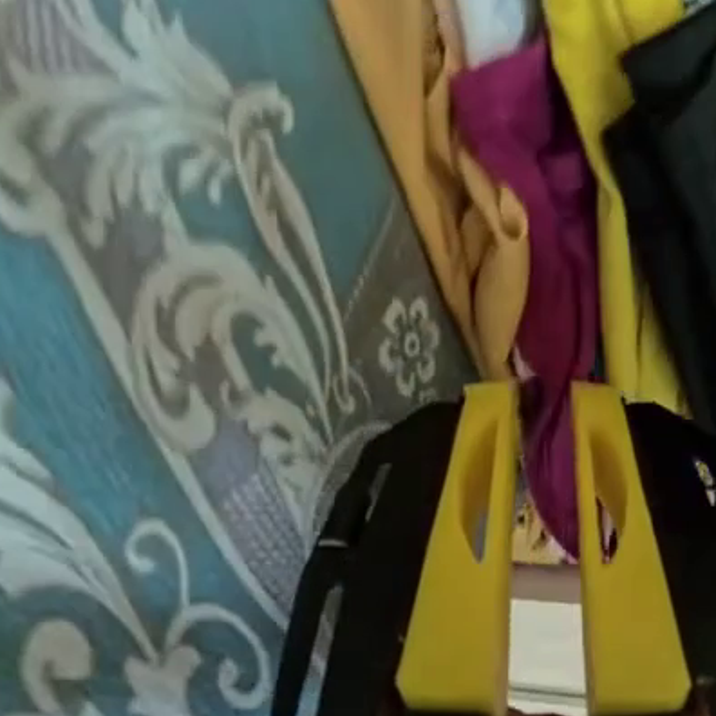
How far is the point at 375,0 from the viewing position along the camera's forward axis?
0.132m

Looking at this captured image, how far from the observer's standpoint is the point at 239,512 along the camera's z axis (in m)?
0.105

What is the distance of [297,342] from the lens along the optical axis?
127 mm

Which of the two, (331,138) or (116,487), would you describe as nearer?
(116,487)

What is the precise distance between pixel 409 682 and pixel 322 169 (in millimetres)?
120

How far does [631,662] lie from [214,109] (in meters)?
0.124

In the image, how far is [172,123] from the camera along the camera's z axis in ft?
0.308

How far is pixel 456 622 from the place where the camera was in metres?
0.067

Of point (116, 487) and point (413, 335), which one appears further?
point (413, 335)

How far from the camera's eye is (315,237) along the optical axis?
0.439 ft

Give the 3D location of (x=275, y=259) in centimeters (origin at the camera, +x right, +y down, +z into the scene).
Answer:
(-2.0, -2.3, 12.1)

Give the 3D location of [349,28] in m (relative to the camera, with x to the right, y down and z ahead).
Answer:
(-0.009, -0.091, 0.130)

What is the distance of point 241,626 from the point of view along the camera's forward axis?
0.324ft

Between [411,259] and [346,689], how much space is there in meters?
0.138

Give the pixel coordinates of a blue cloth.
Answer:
(122, 120)

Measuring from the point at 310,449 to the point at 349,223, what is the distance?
6.3 centimetres

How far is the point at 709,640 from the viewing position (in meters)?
0.052
